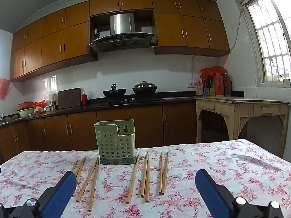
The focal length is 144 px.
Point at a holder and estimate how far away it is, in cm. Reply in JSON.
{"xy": [116, 145], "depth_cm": 46.1}
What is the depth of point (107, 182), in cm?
37.1
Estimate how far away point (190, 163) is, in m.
0.441
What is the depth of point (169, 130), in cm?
162.5
